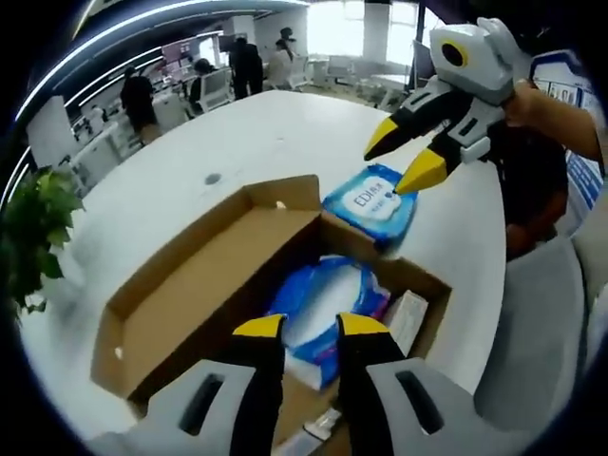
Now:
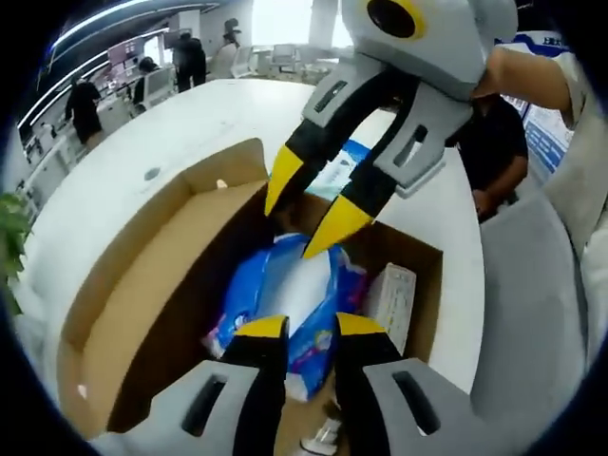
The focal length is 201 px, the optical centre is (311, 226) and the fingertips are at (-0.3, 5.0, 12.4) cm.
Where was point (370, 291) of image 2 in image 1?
[389, 310]
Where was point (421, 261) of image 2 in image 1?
[433, 293]
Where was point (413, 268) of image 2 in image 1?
[426, 297]
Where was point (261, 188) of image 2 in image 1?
[316, 218]
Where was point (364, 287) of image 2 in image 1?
[385, 306]
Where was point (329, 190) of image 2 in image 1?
[371, 220]
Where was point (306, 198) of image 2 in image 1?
[351, 227]
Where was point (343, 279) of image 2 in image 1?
[368, 298]
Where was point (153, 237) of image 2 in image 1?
[212, 238]
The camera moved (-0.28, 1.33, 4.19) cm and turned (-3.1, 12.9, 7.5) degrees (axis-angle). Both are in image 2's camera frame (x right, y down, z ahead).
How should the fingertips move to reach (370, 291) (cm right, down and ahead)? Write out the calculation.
In image 1: (389, 310)
Lens distortion: too large to triangulate
Estimated depth ≈ 15.6 cm
Right of the camera ≈ 4.9 cm
Down from the camera ≈ 5.4 cm
Offset = (right, down, depth) - fingertips = (4.9, 5.4, 15.6) - (-0.3, 5.0, 12.4) = (5.2, 0.4, 3.2) cm
Between the fingers? no
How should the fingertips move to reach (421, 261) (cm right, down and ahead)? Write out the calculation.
In image 1: (433, 293)
Lens distortion: too large to triangulate
Estimated depth ≈ 14.1 cm
Right of the camera ≈ 8.7 cm
Down from the camera ≈ 2.8 cm
Offset = (right, down, depth) - fingertips = (8.7, 2.8, 14.1) - (-0.3, 5.0, 12.4) = (9.0, -2.2, 1.7) cm
Between the fingers? no
